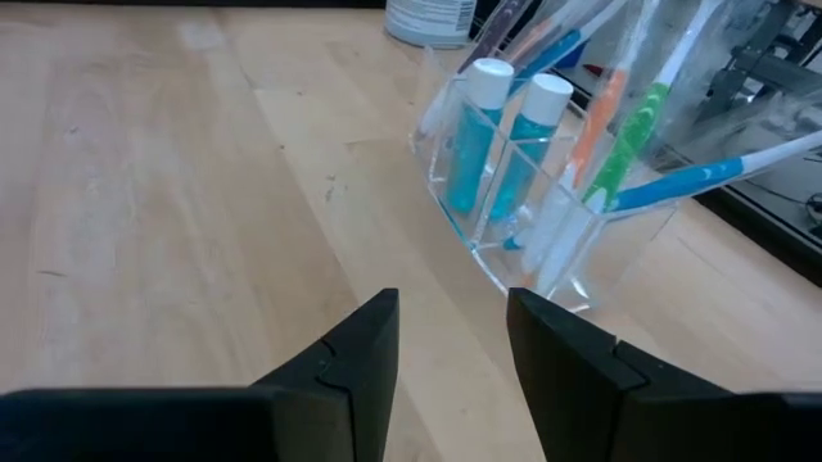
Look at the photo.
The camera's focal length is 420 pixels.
Operator: After the wrist spins the camera half a turn around its viewing axis, where would the small blue bottle at column 489, row 75 be relative to the toothbrush at column 698, row 179: left or right?
Robot: Right
Operator: If the small blue bottle at column 489, row 75 were pushed sideways until it fit snugly against the toothbrush at column 698, row 179, which way would it travel in the photo, left or right?
Robot: Right
Operator: If the photo is trimmed a little at a time from the bottom, which of the small blue bottle at column 489, row 75 or the toothbrush at column 698, row 179 gets cut off first?
Robot: The toothbrush
